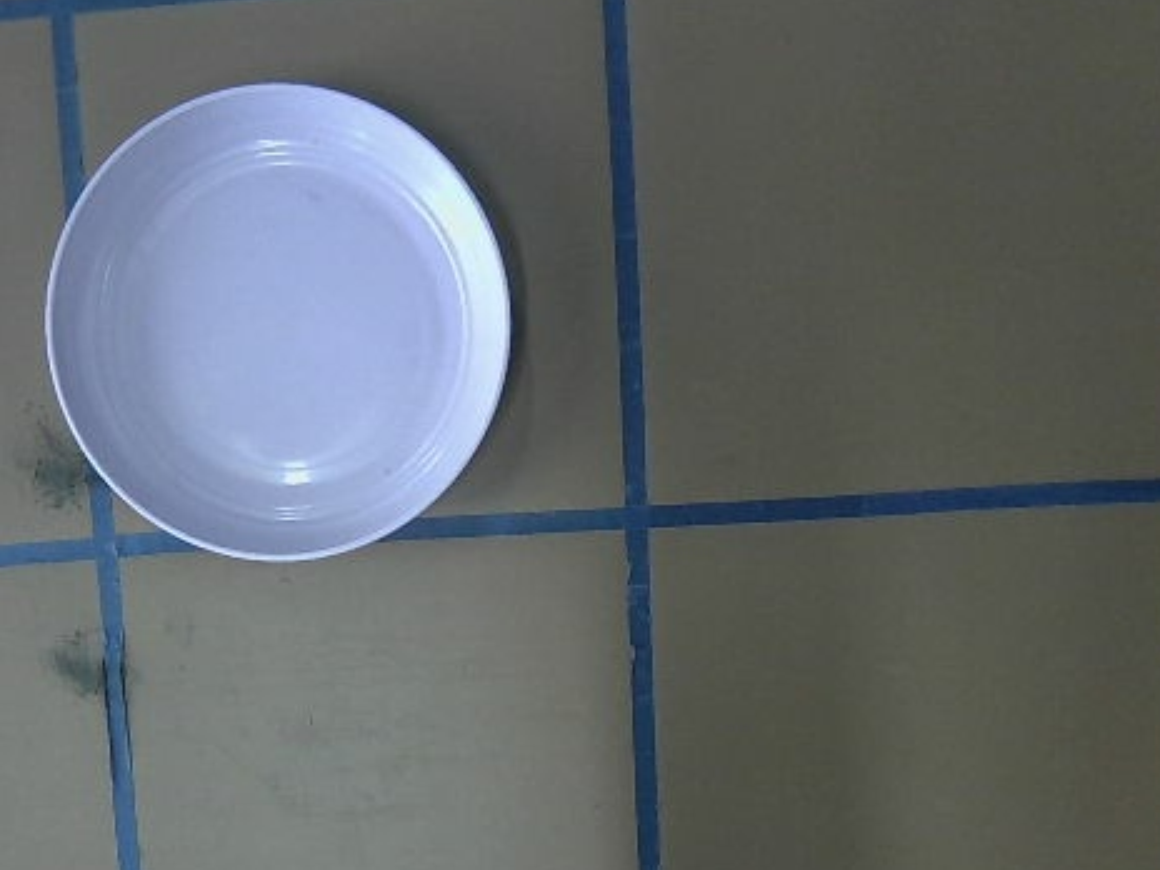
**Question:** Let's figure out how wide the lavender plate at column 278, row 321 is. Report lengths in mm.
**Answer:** 198 mm.

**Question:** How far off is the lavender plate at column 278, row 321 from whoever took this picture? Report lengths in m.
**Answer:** 0.509 m.

